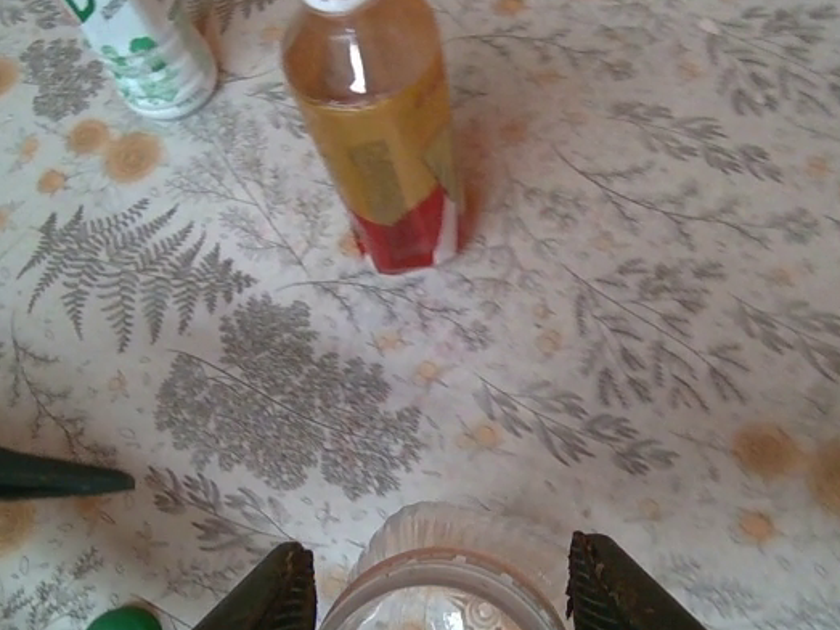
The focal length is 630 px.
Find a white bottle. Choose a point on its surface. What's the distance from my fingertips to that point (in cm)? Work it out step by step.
Where the fingertips would meet: at (439, 570), depth ≈ 9.6 cm
White bottle: at (135, 34), depth ≈ 35.6 cm
Forward = object depth − fingertip depth = 35.6 − 9.6 = 26.0 cm
Right of the fingertips ≈ -16.9 cm
Down from the fingertips ≈ -22.0 cm
Total distance = √(forward² + right² + down²) = √(26.0² + (-16.9)² + (-22.0)²) = 38.0 cm
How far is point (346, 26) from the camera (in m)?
0.219
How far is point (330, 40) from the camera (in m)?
0.225
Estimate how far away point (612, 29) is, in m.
0.408
